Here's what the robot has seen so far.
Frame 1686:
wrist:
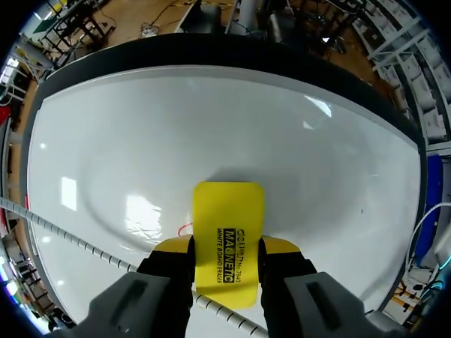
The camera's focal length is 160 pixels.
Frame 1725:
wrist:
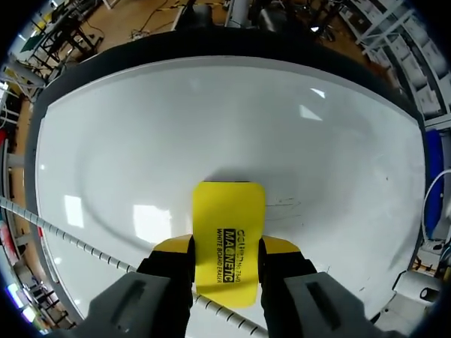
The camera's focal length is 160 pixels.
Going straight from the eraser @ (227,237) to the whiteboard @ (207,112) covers 102 mm.
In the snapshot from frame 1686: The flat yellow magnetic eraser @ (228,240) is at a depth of 93 mm.
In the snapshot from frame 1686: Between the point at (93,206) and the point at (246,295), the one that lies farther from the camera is the point at (93,206).
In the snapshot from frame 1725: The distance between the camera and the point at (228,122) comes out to 133 mm.
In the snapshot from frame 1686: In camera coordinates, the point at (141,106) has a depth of 132 mm.
